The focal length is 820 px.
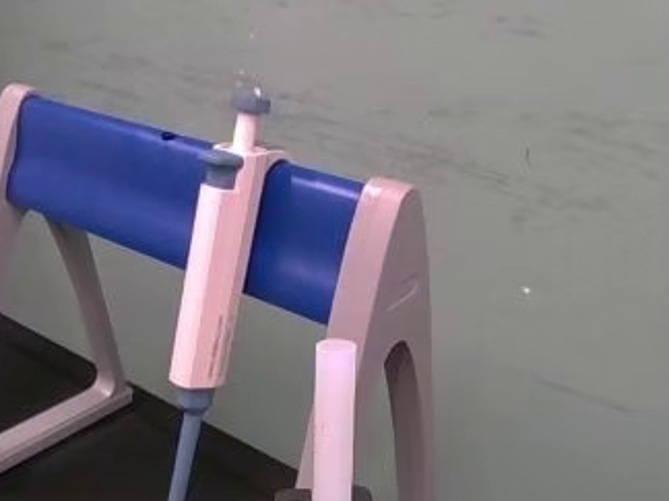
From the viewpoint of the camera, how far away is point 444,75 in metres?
0.732

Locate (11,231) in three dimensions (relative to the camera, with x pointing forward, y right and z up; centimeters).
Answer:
(52.0, -21.2, 1.2)

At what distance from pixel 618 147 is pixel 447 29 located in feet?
0.581

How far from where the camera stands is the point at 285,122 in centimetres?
84.5

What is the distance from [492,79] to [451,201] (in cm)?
12.1

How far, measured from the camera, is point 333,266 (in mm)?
384

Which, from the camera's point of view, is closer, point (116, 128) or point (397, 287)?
point (397, 287)

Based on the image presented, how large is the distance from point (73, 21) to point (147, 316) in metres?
0.390

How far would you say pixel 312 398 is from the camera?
93.9 cm

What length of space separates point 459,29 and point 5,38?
0.665 m

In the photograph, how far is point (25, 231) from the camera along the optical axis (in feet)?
3.931

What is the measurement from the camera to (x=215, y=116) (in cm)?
89.6

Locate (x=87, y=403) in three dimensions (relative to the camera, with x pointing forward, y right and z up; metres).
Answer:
(0.632, -0.195, -0.120)

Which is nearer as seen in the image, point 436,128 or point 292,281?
point 292,281

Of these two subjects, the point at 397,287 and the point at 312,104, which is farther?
the point at 312,104

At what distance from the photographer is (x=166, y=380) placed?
1070mm

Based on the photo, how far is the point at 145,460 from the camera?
597 millimetres

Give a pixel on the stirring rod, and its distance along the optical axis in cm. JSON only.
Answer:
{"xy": [333, 431], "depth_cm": 15.0}
